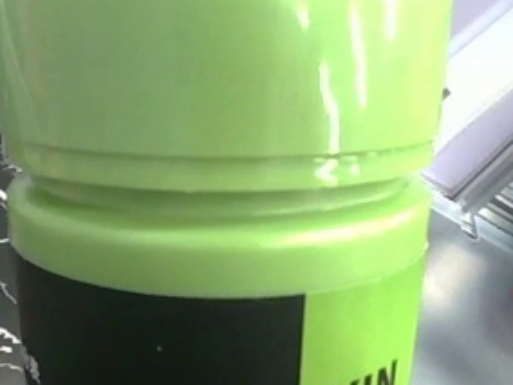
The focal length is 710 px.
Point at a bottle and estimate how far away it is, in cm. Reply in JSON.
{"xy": [219, 129], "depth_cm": 6.4}
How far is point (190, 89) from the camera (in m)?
0.062
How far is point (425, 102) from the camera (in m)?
0.075
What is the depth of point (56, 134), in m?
0.069
